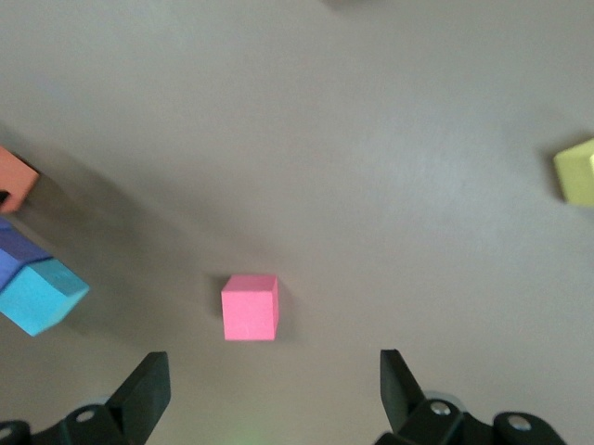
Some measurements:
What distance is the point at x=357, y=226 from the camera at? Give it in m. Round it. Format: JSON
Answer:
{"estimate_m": 0.45}
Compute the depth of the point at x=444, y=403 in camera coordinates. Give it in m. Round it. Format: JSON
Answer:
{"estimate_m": 0.10}
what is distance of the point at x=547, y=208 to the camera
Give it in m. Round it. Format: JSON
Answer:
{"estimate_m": 0.44}
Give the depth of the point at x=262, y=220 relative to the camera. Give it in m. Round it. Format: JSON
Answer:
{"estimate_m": 0.45}
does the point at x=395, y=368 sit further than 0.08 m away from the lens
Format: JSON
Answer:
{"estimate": true}
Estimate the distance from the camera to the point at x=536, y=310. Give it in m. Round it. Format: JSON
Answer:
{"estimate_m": 0.47}
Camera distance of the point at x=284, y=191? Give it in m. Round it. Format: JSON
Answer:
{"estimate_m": 0.45}
